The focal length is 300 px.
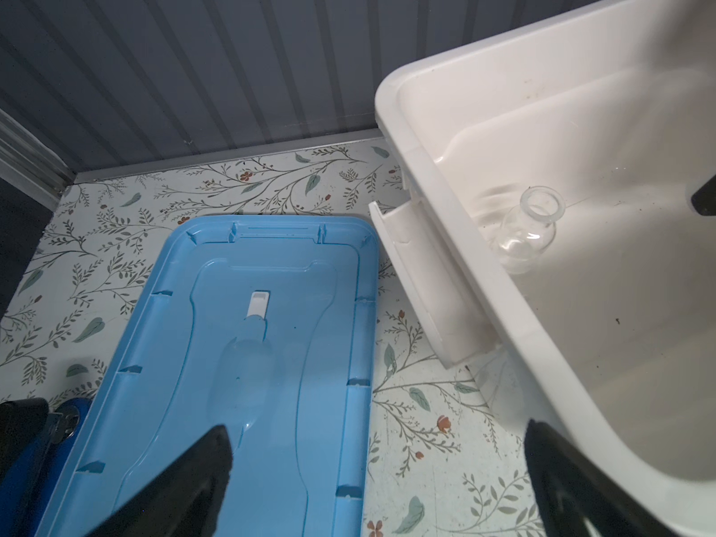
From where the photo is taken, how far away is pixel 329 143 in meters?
0.44

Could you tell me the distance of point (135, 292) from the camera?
0.35 metres

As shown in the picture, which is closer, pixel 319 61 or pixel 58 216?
pixel 319 61

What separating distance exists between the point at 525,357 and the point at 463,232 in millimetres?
54

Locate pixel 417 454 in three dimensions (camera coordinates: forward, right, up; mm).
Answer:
(242, 49, -141)

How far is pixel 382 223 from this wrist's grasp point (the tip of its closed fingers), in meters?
0.11

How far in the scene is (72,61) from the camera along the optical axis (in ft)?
1.21

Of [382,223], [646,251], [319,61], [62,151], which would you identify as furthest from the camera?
[62,151]

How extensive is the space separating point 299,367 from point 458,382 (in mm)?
145

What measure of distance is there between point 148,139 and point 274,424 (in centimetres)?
42.0

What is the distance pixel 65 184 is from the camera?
18.90 inches

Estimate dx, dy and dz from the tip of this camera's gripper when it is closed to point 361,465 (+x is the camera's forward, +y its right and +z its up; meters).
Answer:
(0.147, -0.002, -0.096)

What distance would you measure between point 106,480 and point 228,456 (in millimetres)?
261

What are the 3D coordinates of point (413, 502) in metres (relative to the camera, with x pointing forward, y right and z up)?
(0.228, 0.043, -0.167)

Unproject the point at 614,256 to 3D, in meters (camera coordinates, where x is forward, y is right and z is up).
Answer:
(0.288, 0.260, 0.012)

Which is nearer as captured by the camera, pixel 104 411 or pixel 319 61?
pixel 104 411

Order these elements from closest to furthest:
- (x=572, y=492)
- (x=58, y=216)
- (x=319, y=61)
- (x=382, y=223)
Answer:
1. (x=572, y=492)
2. (x=382, y=223)
3. (x=319, y=61)
4. (x=58, y=216)

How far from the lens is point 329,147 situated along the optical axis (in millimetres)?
417

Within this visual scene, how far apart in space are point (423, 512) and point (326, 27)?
0.45 m

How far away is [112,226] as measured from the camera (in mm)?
404

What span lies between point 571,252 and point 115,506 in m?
0.46

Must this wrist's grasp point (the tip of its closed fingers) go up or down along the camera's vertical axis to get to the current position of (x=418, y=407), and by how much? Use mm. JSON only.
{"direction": "down", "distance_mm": 61}

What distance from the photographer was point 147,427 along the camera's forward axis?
0.918 feet

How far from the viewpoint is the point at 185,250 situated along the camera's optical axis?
14.41 inches

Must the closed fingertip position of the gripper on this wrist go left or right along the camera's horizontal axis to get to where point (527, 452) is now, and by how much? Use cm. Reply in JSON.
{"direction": "right", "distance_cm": 4.8}

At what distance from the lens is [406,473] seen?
0.780 ft

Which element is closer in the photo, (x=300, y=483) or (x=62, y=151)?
(x=300, y=483)
